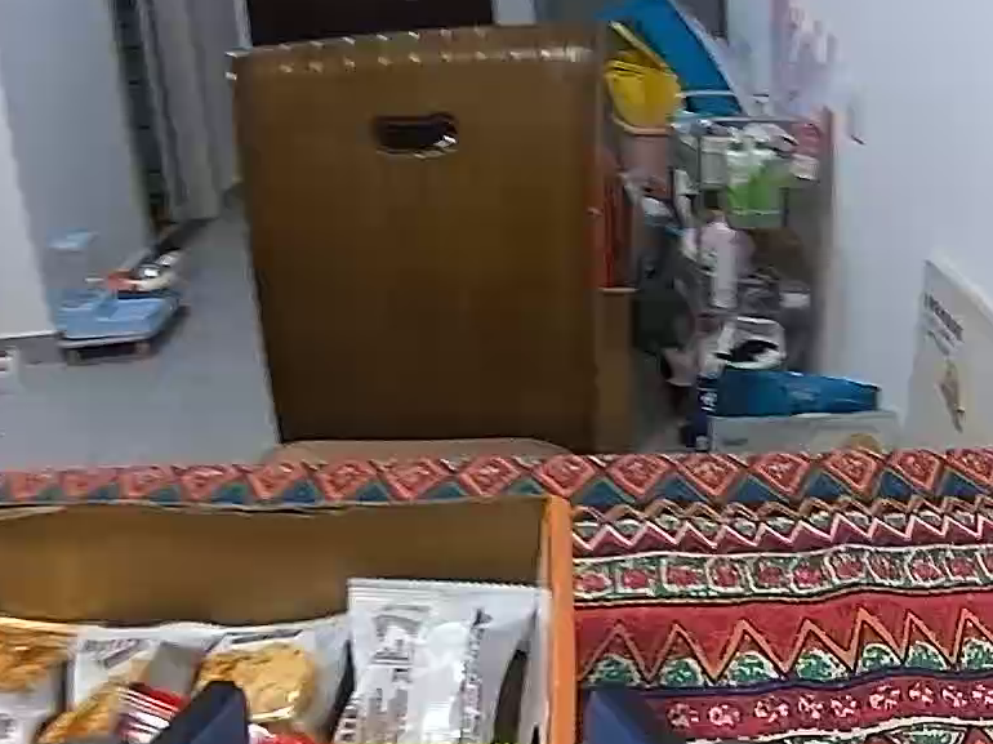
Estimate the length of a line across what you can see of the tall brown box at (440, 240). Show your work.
Physical size ≈ 45.1 cm
Edge pixels: (425, 30), (455, 439)
Size in the image = sqrt((455 - 425)^2 + (439 - 30)^2) = 410 px
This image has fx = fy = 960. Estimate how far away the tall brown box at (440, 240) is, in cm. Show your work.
Depth = focal length * physical size / size in the image = 960 * 45.1 / 410 = 105.6 cm
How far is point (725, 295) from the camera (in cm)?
180.5
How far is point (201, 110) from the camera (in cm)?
379.9
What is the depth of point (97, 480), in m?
0.50
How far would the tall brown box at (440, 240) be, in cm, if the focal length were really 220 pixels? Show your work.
Depth = focal length * physical size / size in the image = 220 * 45.1 / 410 = 24.2 cm
